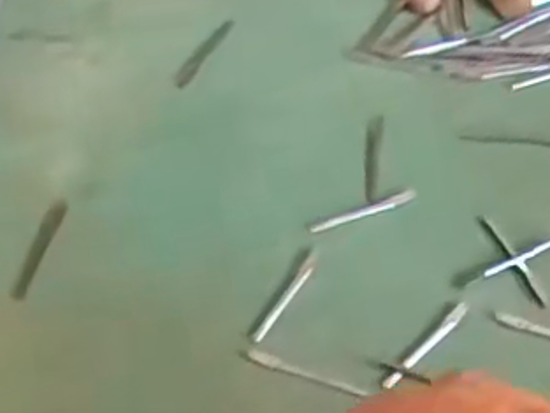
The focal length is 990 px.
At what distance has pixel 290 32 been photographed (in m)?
0.67

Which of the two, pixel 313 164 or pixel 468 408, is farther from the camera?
pixel 313 164

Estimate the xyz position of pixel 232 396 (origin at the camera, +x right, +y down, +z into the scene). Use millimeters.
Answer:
(-21, 97, 507)

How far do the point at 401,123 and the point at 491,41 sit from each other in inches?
3.77

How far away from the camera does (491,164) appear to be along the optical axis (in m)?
0.60

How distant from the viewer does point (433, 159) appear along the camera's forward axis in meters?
0.60

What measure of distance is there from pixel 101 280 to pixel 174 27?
0.694 ft

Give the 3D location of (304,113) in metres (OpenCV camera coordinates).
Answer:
(0.019, -0.059, 0.628)

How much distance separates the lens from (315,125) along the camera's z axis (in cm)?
62.3

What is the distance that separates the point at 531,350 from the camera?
519 millimetres

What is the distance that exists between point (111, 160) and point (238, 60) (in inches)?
4.57

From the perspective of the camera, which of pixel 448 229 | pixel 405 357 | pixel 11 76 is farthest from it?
pixel 11 76

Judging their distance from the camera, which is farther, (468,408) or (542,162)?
(542,162)

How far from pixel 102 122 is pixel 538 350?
0.982ft

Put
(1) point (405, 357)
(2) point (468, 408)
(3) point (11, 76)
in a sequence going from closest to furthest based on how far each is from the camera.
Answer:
(2) point (468, 408)
(1) point (405, 357)
(3) point (11, 76)

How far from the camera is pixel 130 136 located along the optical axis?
0.62 metres

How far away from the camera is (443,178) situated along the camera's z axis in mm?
594

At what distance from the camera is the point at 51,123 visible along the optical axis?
0.62 m

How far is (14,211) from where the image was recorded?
22.70 inches

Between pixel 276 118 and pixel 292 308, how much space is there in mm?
143

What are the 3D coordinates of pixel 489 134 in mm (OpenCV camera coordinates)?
(134, -45, 617)

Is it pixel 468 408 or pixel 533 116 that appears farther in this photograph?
pixel 533 116

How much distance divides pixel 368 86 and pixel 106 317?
22.7cm
